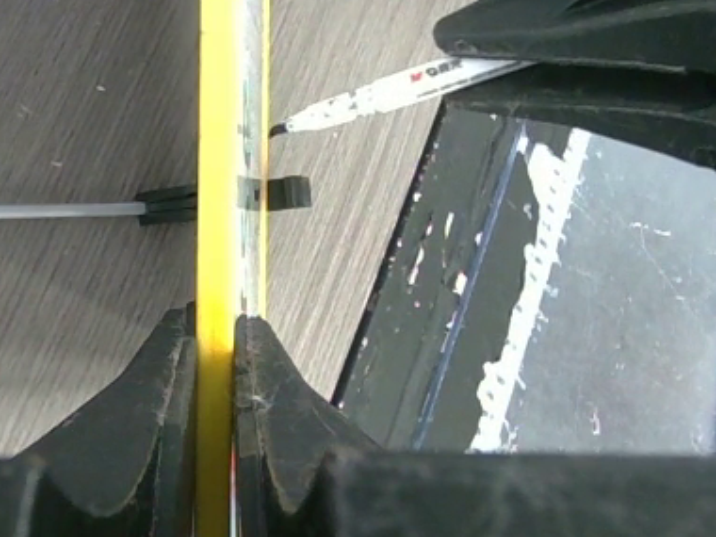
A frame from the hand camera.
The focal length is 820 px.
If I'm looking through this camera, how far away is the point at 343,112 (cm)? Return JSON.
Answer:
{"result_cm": 24.8}
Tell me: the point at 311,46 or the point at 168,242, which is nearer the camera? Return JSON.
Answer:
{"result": "point at 168,242"}
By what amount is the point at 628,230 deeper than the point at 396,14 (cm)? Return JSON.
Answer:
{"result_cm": 17.1}
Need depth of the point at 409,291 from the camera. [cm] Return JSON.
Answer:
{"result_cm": 43.1}
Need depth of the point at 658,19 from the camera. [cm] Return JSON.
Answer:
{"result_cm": 19.8}
